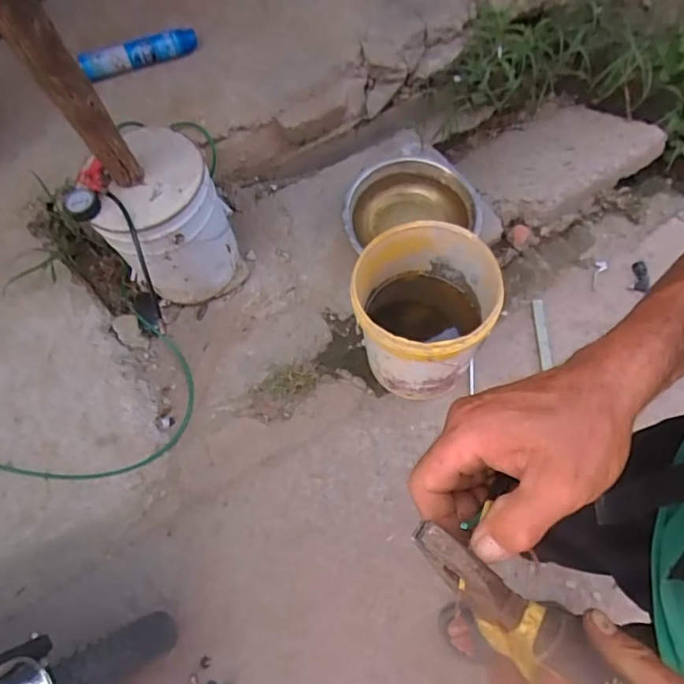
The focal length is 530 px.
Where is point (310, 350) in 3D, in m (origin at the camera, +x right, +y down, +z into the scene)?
(-0.088, 0.023, 1.467)

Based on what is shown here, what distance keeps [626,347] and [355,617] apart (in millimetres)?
1104

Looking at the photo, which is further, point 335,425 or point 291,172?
point 291,172

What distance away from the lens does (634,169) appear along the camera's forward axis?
5.777 feet

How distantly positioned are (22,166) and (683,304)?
1.659m

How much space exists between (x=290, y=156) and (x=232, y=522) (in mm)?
1109

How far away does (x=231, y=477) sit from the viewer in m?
1.332

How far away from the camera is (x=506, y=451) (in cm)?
26.8

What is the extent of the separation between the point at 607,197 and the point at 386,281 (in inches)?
33.97

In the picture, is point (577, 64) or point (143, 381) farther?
point (577, 64)

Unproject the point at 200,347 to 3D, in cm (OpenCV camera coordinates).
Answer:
(-38.2, 1.6, 144.0)

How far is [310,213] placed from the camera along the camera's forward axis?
163.8cm

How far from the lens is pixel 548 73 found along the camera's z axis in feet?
6.202

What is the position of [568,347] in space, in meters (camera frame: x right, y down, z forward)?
(0.622, 0.016, 1.462)

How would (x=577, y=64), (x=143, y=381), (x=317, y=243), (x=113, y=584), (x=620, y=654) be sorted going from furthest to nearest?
(x=577, y=64) > (x=317, y=243) > (x=143, y=381) > (x=113, y=584) > (x=620, y=654)

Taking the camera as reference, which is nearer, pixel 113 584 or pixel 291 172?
pixel 113 584

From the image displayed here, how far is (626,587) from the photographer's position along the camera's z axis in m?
0.603

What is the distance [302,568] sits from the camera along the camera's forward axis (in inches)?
48.88

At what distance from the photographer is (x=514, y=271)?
154.1 centimetres

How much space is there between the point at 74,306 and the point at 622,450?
143.7cm

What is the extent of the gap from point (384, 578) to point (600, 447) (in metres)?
1.086

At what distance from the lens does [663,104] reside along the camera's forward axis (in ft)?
5.838

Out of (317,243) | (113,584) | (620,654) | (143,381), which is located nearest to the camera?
(620,654)
